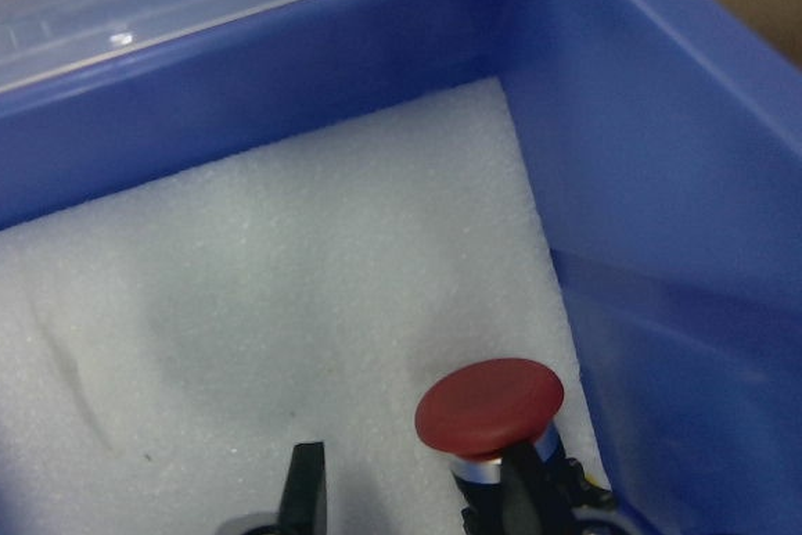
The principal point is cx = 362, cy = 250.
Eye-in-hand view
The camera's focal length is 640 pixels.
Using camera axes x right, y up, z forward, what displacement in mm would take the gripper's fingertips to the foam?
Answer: (-74, 30, 12)
